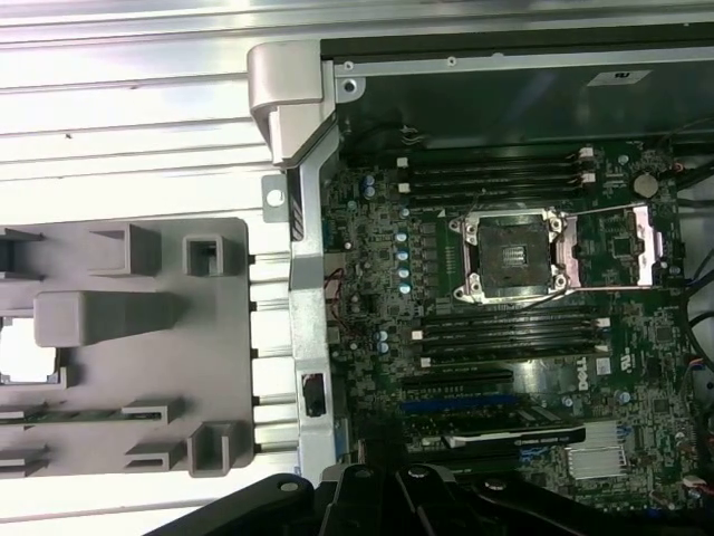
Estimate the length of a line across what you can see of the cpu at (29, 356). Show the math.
Real span ≈ 5.2 cm
Endpoints: (29, 318), (30, 383)
Span in pixels = √((30 − 29)² + (383 − 318)²) = 65 px
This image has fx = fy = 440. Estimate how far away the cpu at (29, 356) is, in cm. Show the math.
Depth = focal length × real span ÷ span in pixels = 440 × 5.2 ÷ 65 = 35.2 cm
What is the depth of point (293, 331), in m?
0.205
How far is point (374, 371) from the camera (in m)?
0.355
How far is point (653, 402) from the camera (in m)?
0.358
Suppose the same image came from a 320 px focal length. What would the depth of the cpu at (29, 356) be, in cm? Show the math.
Depth = focal length × real span ÷ span in pixels = 320 × 5.2 ÷ 65 = 25.6 cm
